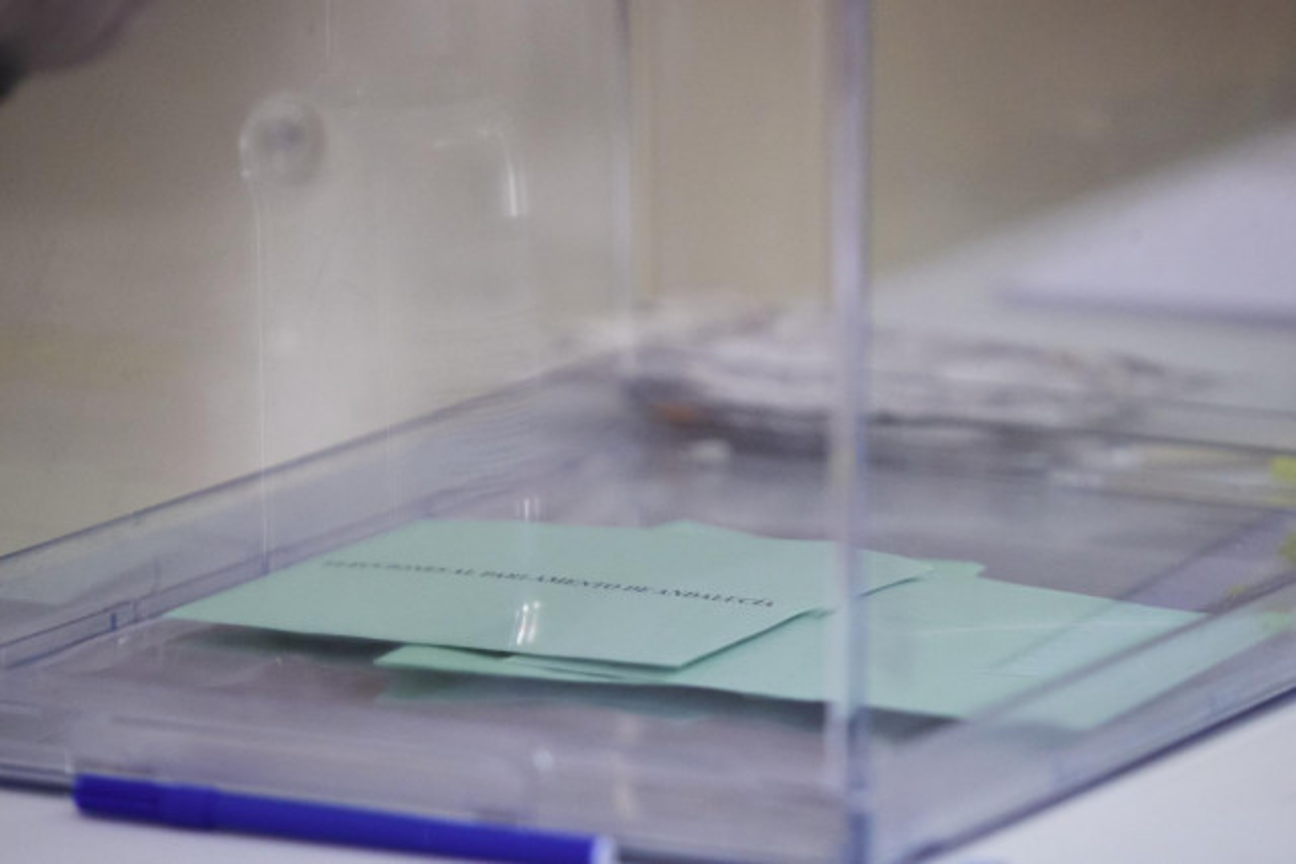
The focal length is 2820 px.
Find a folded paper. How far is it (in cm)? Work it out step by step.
Pixel: (548, 589)
Endpoints: (171, 613), (925, 570)
Size in the image = sqrt((925 - 171)**2 + (613 - 570)**2) = 755 px
Real size ~ 19.5 cm
Distance from the camera = focal length * real size / size in the image = 2820 * 19.5 / 755 = 72.8 cm
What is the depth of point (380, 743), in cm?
65.9
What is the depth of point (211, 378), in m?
0.783
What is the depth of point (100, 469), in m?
0.780
